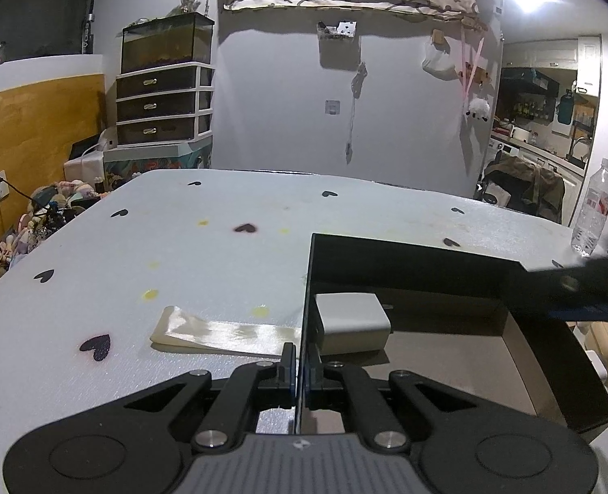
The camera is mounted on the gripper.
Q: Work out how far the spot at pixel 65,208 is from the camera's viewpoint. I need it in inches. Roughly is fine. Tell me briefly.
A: Looks like 27 inches.
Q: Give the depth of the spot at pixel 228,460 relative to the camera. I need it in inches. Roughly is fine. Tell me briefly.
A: About 2 inches from the camera.
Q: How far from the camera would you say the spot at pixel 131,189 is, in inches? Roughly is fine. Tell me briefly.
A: 20 inches.
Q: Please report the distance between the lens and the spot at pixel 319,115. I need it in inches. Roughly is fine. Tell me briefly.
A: I'd estimate 43 inches.
